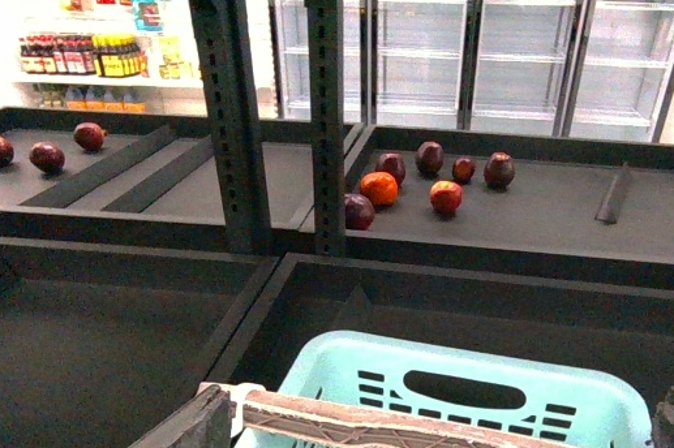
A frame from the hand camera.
What's the camera depth reading for the handle at (459, 446)? Reply in plain English.
Answer: From the viewpoint of this photo, the handle at (459, 446) is 25.9 cm away.
What planar nudge makes the fingers point straight at the handle at (459, 446)? Reply in plain English.
Answer: Before approaching the handle at (459, 446), the arm must first move 2.4 cm right and 12.7 cm down.
Tell me how far the end effector's fingertips are from the basket at (498, 365). Reply in plain English.
Answer: The distance separating the basket at (498, 365) from the fingertips is 34.5 cm.
